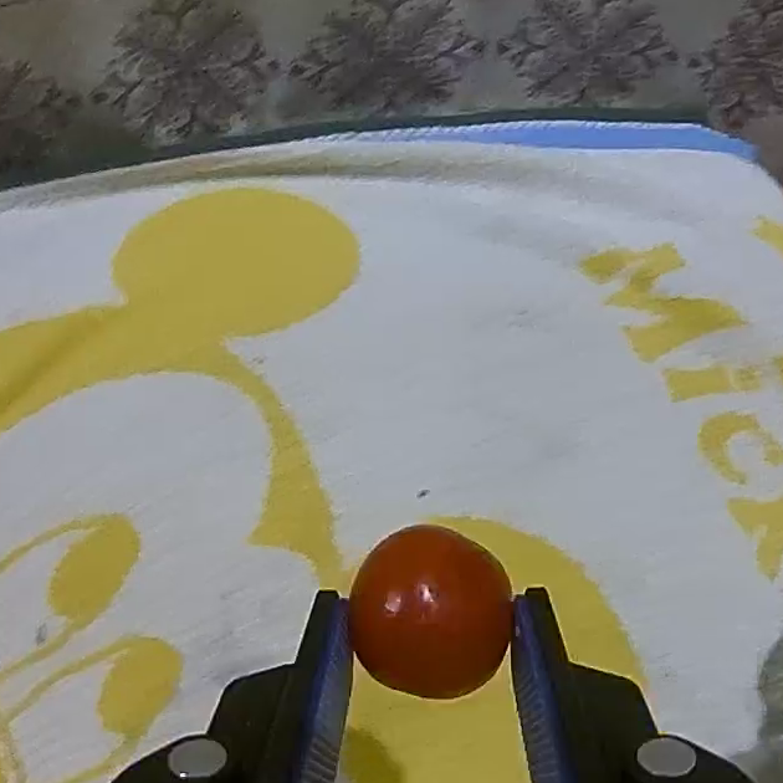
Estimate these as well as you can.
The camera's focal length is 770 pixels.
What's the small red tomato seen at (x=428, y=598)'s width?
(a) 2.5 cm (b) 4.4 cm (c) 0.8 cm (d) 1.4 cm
a
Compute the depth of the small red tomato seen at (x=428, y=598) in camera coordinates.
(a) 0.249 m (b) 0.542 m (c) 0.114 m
c
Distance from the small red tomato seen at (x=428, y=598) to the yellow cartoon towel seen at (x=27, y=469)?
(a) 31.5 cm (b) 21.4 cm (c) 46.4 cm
a
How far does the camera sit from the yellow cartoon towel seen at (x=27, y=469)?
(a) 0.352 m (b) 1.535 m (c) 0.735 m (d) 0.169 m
a
